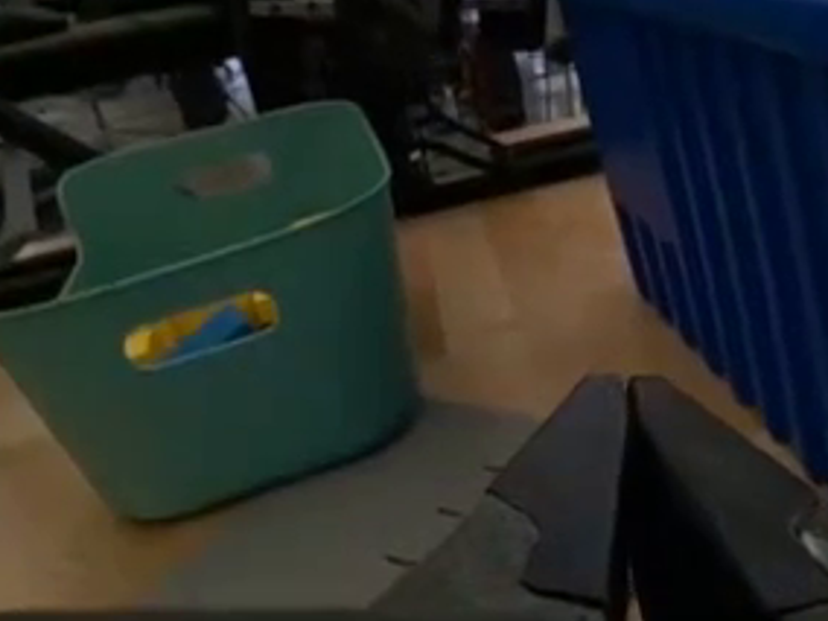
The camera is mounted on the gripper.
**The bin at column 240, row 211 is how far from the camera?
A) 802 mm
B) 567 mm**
B)

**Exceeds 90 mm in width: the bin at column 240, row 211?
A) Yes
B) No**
A)

